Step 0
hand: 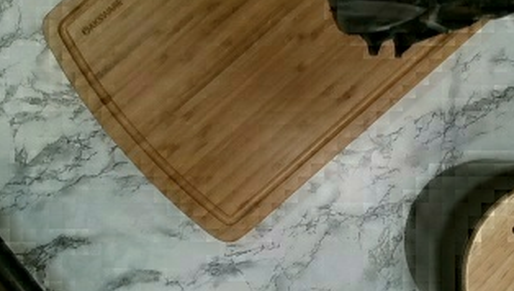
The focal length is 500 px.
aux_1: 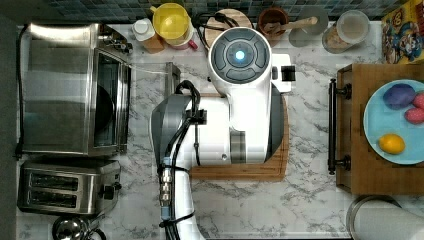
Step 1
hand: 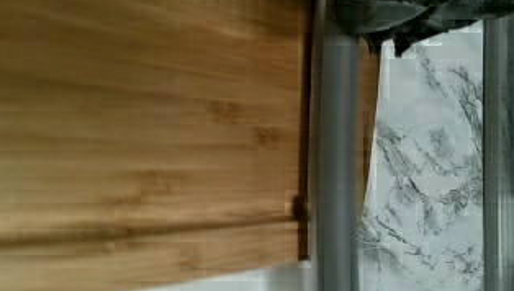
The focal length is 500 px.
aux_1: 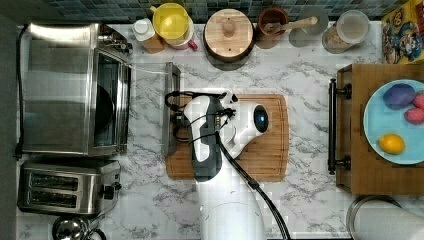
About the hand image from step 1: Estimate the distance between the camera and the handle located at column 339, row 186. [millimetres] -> 182 millimetres
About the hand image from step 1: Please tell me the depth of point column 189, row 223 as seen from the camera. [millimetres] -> 155 millimetres
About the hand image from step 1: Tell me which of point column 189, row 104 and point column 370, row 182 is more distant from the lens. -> Point column 370, row 182
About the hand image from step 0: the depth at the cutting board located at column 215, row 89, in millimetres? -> 492 millimetres
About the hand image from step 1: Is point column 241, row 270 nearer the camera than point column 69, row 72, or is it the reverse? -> Point column 69, row 72
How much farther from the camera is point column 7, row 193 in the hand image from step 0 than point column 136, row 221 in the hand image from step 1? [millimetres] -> 378 millimetres
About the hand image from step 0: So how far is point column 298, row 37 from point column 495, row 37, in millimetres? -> 196 millimetres
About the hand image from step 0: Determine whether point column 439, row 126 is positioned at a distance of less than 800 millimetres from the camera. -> Yes
